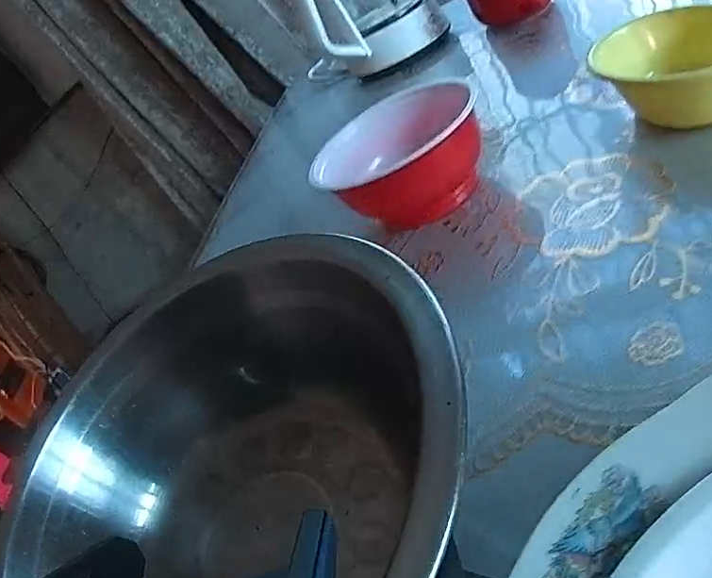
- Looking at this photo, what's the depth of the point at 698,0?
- ~390 mm.
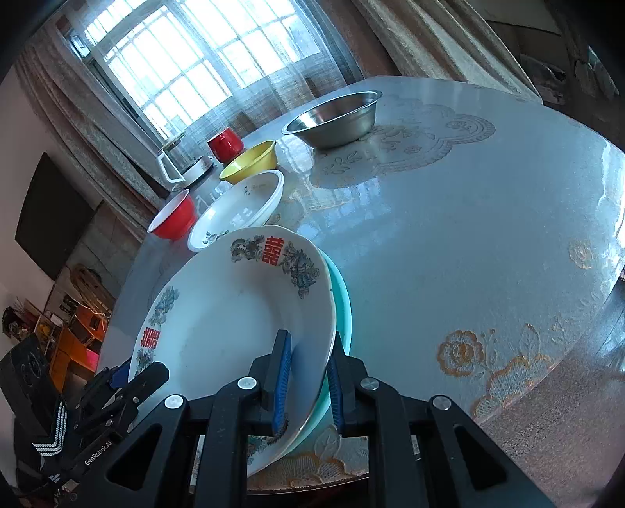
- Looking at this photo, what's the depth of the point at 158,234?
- ~382 mm.
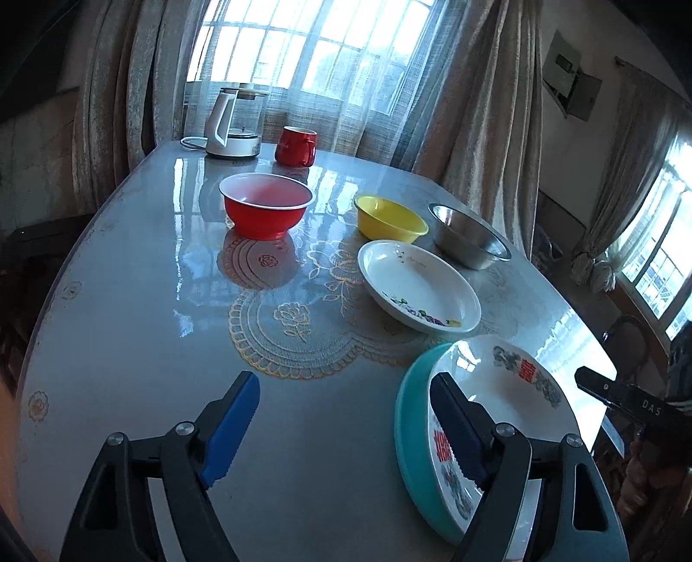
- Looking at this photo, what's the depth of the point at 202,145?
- ~506 mm.
